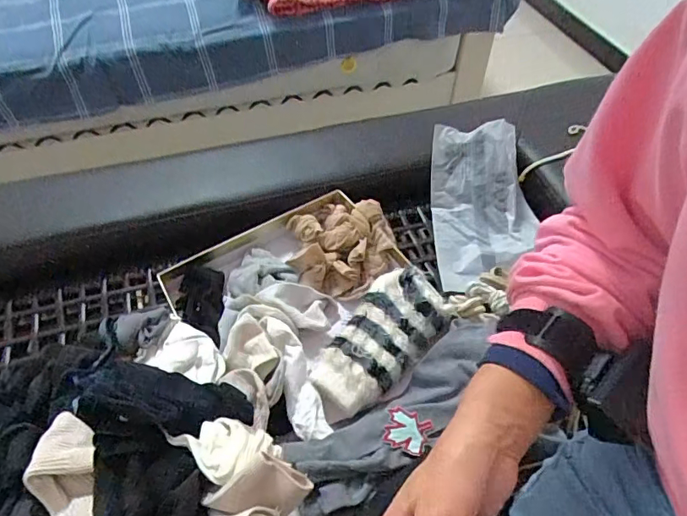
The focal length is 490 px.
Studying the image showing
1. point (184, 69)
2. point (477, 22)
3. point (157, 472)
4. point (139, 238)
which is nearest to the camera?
point (157, 472)

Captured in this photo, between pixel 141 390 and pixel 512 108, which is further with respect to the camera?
pixel 512 108

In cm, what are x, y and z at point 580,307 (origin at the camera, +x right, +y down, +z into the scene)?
(15.9, 3.3, 33.2)

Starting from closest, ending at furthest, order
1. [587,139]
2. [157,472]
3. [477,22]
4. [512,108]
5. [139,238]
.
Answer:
[587,139]
[157,472]
[139,238]
[512,108]
[477,22]

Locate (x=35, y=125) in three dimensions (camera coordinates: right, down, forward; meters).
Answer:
(-0.708, -0.305, 1.137)

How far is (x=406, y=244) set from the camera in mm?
699

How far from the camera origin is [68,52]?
1.07 metres

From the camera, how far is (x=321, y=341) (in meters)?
0.58

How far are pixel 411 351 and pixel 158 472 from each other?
27.5 cm

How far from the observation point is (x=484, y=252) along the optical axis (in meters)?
0.66

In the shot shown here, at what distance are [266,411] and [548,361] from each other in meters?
0.28

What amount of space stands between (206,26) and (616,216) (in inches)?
41.01

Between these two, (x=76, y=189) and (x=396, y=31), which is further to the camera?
(x=396, y=31)

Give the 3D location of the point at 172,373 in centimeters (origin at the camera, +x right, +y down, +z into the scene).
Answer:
(-15.9, 10.7, 45.8)

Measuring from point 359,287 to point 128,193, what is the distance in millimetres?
354

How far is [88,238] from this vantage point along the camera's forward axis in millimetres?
625

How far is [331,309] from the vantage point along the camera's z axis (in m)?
0.60

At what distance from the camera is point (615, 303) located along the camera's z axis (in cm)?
32.7

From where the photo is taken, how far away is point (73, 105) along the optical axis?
1.13m

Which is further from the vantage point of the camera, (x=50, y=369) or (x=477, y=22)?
(x=477, y=22)

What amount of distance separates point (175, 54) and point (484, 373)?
1052 mm

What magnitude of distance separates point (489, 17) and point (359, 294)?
1237 millimetres

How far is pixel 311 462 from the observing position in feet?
1.47
